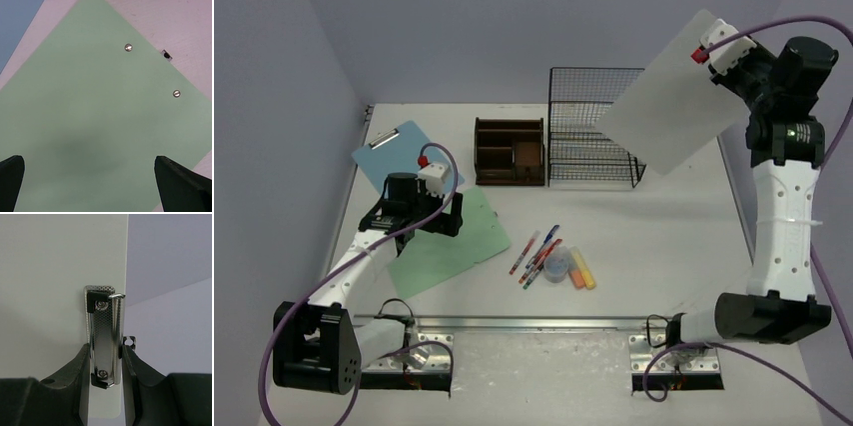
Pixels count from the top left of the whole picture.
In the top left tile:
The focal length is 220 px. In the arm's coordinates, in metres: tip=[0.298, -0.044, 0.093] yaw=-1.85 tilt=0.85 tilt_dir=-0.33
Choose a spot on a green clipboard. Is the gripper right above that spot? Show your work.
Green clipboard: pixel (85, 139)
Going straight down, the gripper lands at: (87, 147)
Gap right in the image ≈ -0.003 m
Gap up in the image ≈ 0.010 m
Image right, in the arm's axes = (cos(yaw), sin(yaw)) = (cos(-1.85), sin(-1.85)) = (-0.276, -0.961)
Image up, in the arm's axes = (-sin(yaw), cos(yaw)) = (0.961, -0.276)
Move = gap right × image right + gap up × image up = -0.003 × (-0.276, -0.961) + 0.010 × (0.961, -0.276) = (0.010, 0.000) m
Goal = tip + move = (0.298, -0.044) + (0.010, 0.000) = (0.308, -0.044) m
Length of the move = √(0.010² + 0.000²) = 0.010 m
Lined up (within 0.02 m)? 0.010 < 0.02, so yes
